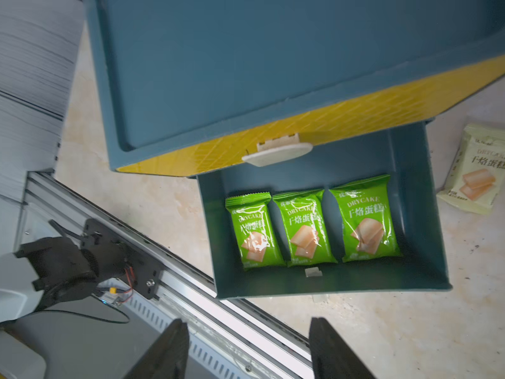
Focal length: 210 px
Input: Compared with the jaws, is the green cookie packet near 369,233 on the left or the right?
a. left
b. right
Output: b
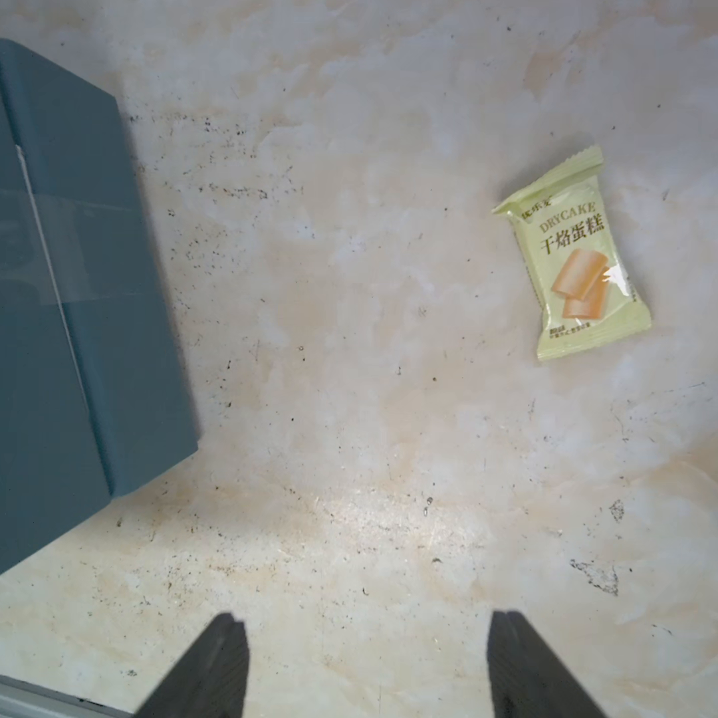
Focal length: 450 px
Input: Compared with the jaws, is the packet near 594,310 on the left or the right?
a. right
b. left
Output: a
